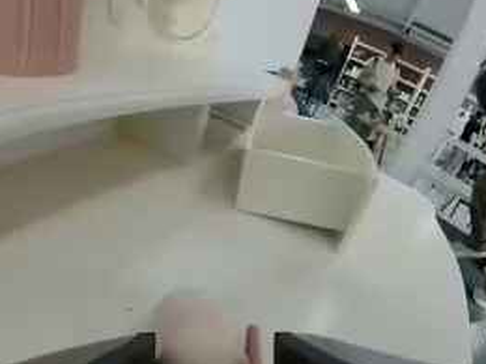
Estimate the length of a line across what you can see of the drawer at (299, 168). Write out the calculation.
Physical span ≈ 10.4 cm
Opposite edges: (242, 154), (371, 187)
Span in the image = √((371 − 242)² + (187 − 154)²) = 133 px
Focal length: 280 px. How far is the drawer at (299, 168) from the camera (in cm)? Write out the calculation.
Distance = focal length × physical span ÷ span in the image = 280 × 10.4 ÷ 133 = 21.9 cm
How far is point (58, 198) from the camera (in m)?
0.192
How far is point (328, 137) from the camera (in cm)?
31.0
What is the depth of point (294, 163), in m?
0.207
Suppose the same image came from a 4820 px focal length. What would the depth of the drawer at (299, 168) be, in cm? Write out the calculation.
Distance = focal length × physical span ÷ span in the image = 4820 × 10.4 ÷ 133 = 376.9 cm
